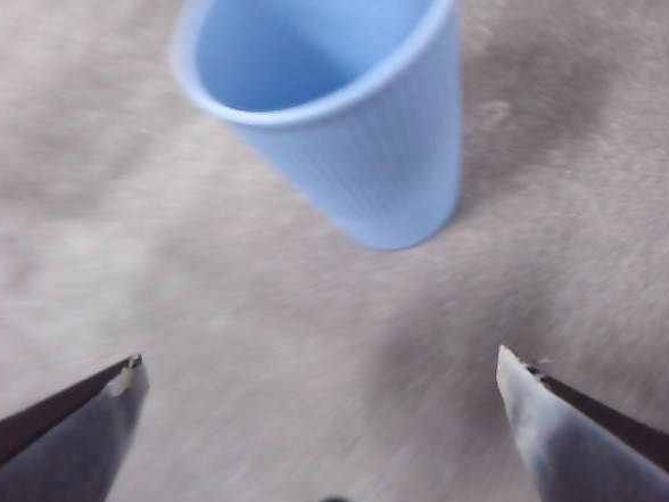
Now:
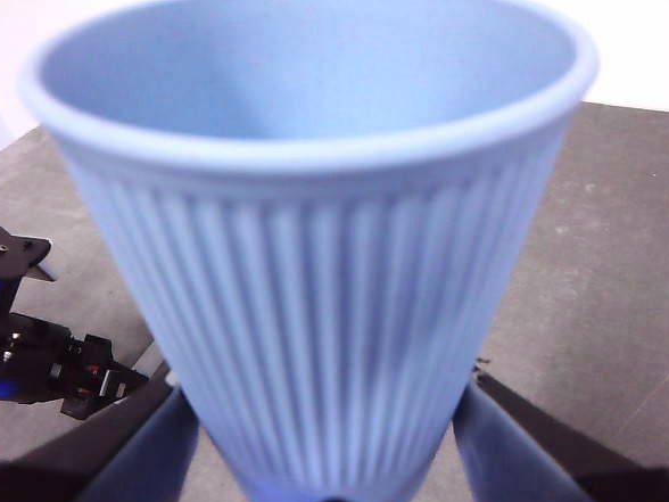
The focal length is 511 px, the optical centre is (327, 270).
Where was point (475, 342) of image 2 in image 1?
moved
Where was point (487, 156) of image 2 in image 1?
moved
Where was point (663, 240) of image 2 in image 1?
out of view
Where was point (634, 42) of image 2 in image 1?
out of view
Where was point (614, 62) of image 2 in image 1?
out of view
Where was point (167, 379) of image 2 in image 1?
on the gripper
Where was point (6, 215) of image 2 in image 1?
out of view
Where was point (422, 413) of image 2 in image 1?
moved
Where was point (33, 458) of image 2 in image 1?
on the gripper
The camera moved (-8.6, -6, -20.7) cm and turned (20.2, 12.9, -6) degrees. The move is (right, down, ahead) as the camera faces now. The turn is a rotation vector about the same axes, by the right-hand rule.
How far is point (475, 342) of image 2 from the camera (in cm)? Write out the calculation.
Match in image 1: it moved, so can't triangulate
Depth by eye ~ 8.2 cm
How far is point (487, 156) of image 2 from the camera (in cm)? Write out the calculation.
Match in image 1: it moved, so can't triangulate
Depth by eye ~ 5.3 cm
